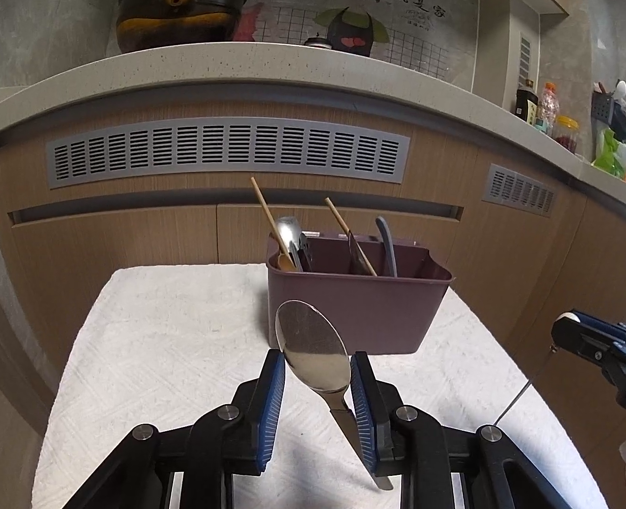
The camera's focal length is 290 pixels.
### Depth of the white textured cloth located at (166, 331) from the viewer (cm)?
29.2

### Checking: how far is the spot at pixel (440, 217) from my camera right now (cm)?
50.0

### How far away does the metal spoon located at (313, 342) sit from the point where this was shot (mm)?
121

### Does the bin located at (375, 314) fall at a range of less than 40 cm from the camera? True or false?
true

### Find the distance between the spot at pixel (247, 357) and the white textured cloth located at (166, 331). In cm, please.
10.5

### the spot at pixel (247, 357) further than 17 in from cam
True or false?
false

